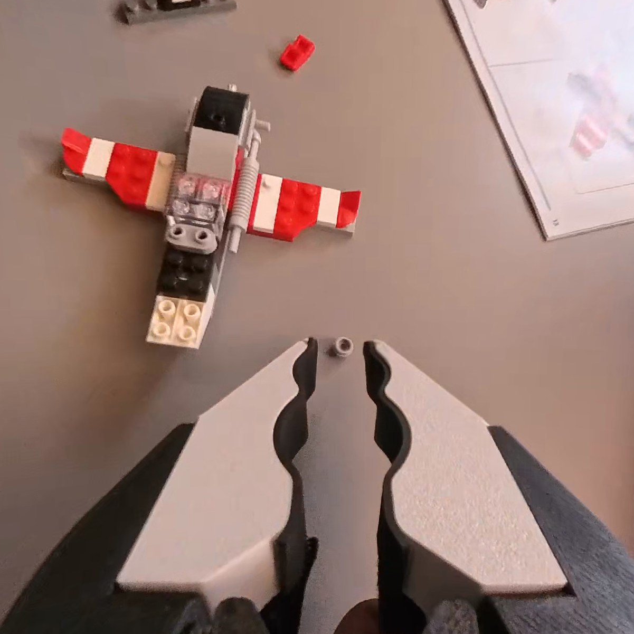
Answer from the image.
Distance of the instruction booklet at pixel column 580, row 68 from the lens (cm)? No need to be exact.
Its depth is about 23 cm.
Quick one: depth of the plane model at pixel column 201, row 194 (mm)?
Estimated at 154 mm.
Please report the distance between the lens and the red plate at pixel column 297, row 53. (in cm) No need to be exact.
It's about 21 cm away.
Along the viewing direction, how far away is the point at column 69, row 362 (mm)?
Roughly 155 mm.
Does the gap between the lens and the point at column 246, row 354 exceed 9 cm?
yep
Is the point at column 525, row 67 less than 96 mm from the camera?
nope
